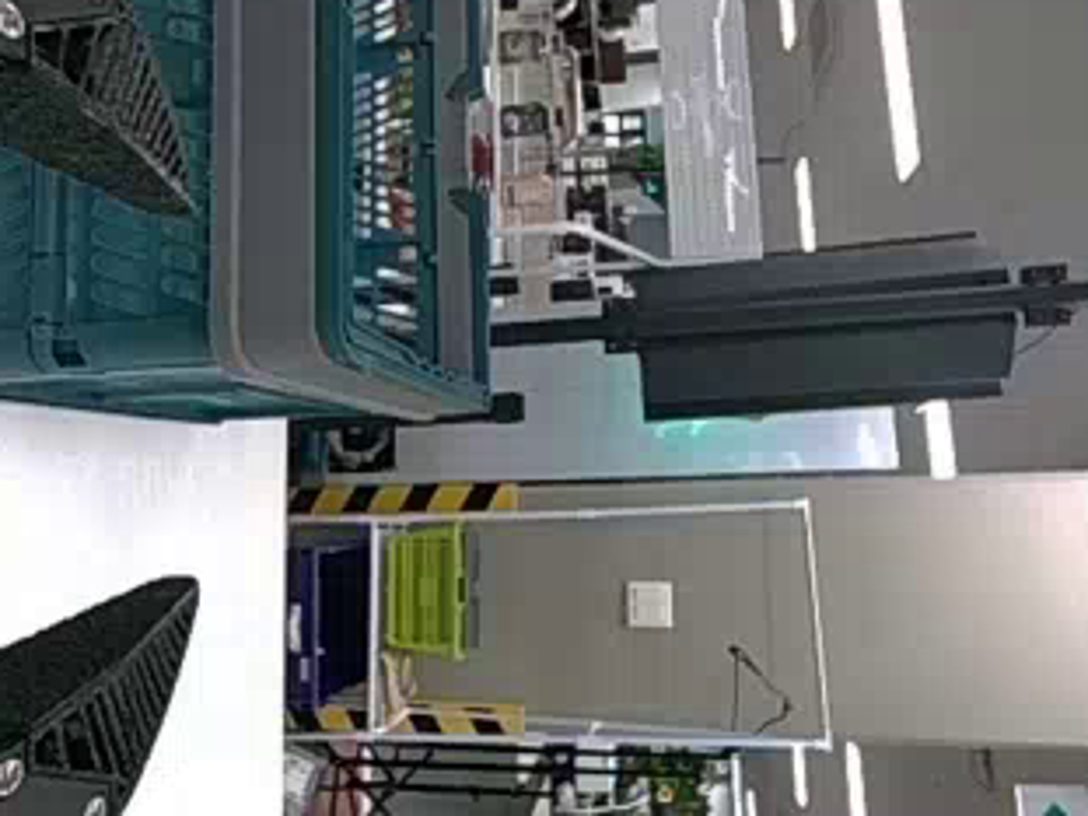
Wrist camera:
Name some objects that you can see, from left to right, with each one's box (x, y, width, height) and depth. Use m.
- dark blue plastic bin: [287, 546, 84, 165]; 1.960 m
- green plastic crate: [385, 525, 84, 137]; 1.967 m

